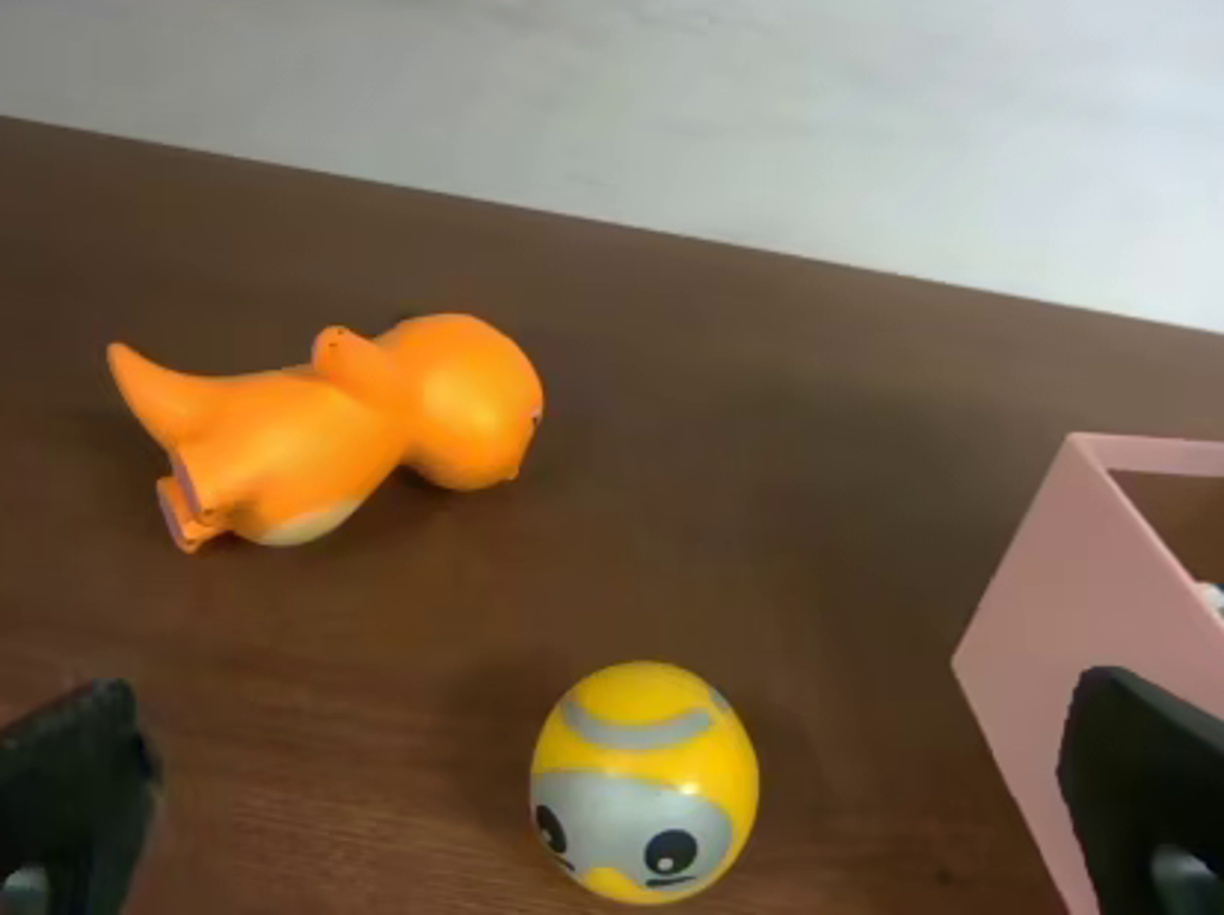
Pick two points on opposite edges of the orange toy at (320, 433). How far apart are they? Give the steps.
Physical size ≈ 13.0 cm
Edges: (164, 448), (542, 413)
Apparent size = √((542 - 164)² + (448 - 413)²) = 380 px
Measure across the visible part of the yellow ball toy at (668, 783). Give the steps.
Physical size ≈ 5.7 cm
Edges: (531, 783), (757, 783)
Apparent size = 757 - 531 = 226 px
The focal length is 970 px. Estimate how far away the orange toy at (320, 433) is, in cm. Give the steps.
Depth = focal length × physical size / apparent size = 970 × 13.0 / 380 = 33.2 cm
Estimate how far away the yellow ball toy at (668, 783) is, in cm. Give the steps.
Depth = focal length × physical size / apparent size = 970 × 5.7 / 226 = 24.5 cm
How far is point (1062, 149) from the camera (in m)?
0.58
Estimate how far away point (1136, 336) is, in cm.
60.9
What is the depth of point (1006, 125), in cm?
57.8
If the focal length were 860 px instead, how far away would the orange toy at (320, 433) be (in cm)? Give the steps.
Depth = focal length × physical size / apparent size = 860 × 13.0 / 380 = 29.4 cm
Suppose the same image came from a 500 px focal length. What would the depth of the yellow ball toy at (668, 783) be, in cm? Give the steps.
Depth = focal length × physical size / apparent size = 500 × 5.7 / 226 = 12.6 cm
